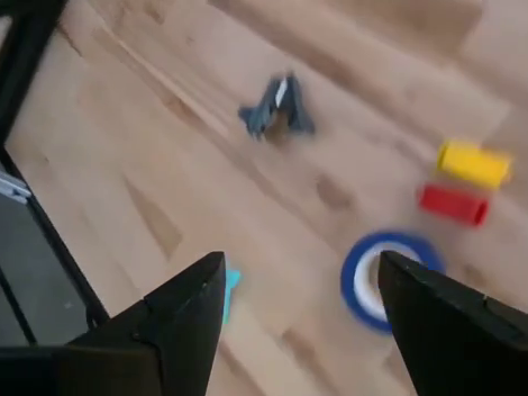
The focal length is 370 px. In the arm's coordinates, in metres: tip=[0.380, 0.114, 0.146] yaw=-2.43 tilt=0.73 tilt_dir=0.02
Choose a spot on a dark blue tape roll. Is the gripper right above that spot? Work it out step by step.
Dark blue tape roll: at (415, 242)
Going straight down, the gripper lands at: (416, 249)
Gap right in the image ≈ 0.000 m
Gap up in the image ≈ 0.004 m
Image right, in the arm's axes = (cos(yaw), sin(yaw)) = (cos(-2.43), sin(-2.43)) = (-0.757, -0.653)
Image up, in the arm's axes = (-sin(yaw), cos(yaw)) = (0.653, -0.757)
Move = gap right · image right + gap up · image up = 0.000 · (-0.757, -0.653) + 0.004 · (0.653, -0.757) = (0.003, -0.003) m
Goal = tip + move = (0.380, 0.114) + (0.003, -0.003) = (0.383, 0.111) m
Length of the move = √(0.003² + (-0.003)²) = 0.004 m
Lined up (within 0.02 m)? 0.004 < 0.02, so yes
